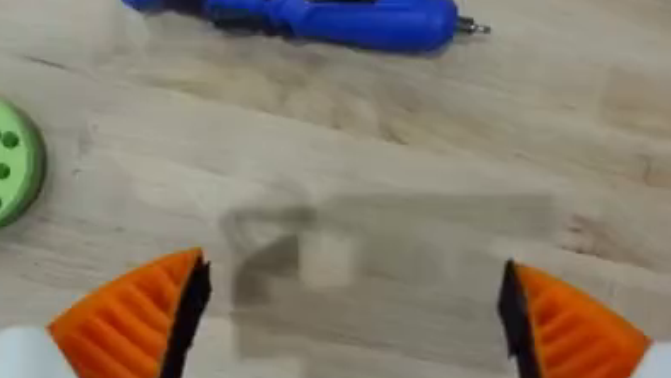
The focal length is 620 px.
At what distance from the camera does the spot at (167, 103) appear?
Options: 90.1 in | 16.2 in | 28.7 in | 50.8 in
16.2 in
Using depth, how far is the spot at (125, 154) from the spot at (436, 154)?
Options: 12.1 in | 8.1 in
8.1 in
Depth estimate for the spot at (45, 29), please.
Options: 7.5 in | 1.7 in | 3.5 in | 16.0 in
16.0 in
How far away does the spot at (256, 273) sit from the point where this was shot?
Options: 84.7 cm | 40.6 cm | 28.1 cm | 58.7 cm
40.6 cm
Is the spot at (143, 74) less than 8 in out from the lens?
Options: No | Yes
No
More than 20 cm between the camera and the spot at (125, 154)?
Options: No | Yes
Yes
